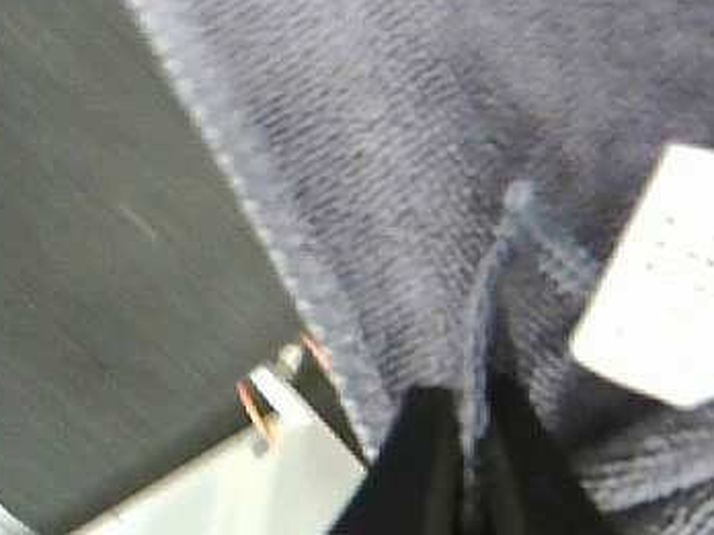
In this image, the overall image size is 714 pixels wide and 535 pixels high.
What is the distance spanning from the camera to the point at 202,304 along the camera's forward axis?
0.854ft

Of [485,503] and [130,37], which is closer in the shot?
[485,503]

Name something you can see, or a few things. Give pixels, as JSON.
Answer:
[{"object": "towel", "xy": [483, 17]}]

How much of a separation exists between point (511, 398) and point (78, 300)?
0.563 feet

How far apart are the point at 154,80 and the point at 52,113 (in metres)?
0.025

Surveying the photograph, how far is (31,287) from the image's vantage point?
26.0 cm

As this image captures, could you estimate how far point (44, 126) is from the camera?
0.239m

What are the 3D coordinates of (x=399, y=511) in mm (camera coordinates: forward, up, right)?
(90, -21, 4)

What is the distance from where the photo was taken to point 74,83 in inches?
9.22

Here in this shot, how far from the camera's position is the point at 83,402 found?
0.276m

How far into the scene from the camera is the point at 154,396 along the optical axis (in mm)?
274

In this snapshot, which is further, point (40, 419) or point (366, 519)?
point (40, 419)

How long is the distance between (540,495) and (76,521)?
0.229m

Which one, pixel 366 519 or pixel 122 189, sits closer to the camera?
pixel 366 519

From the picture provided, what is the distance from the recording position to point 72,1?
0.739 ft

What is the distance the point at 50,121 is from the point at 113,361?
0.065m

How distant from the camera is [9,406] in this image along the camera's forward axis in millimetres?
277

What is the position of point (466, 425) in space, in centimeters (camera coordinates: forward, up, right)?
(10.6, -1.6, 1.1)
